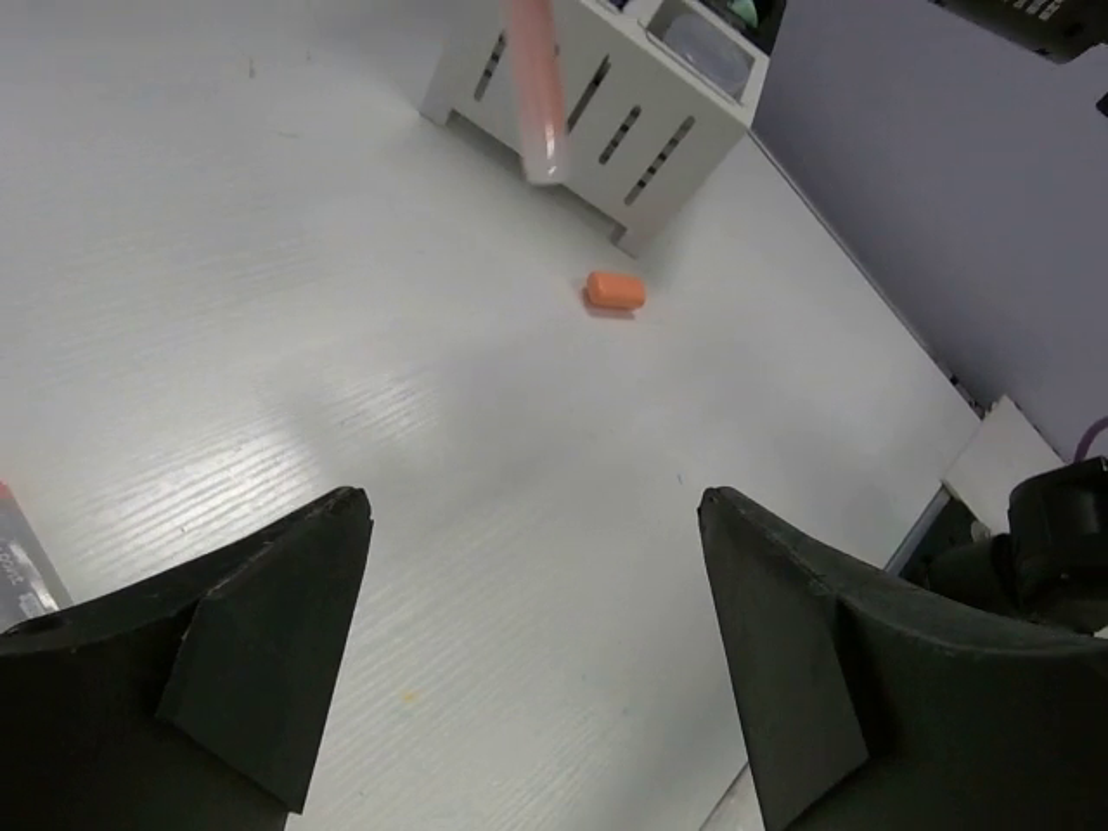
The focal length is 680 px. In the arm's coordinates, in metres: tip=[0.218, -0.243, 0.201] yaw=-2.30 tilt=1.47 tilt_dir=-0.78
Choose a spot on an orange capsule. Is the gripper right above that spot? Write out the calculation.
Orange capsule: pixel (610, 289)
Going straight down, the gripper lands at: (355, 673)
Gap right in the image ≈ 0.125 m
Gap up in the image ≈ 0.256 m
Image right, in the arm's axes = (cos(yaw), sin(yaw)) = (cos(-2.30), sin(-2.30)) = (-0.666, -0.746)
Image up, in the arm's axes = (-sin(yaw), cos(yaw)) = (0.746, -0.666)
Move = gap right * image right + gap up * image up = 0.125 * (-0.666, -0.746) + 0.256 * (0.746, -0.666) = (0.108, -0.264) m
Target = tip + move = (0.218, -0.243) + (0.108, -0.264) = (0.326, -0.507) m
Length of the move = sqrt(0.108^2 + (-0.264)^2) = 0.285 m
Lined up (within 0.02 m)? 0.285 >= 0.02, so no
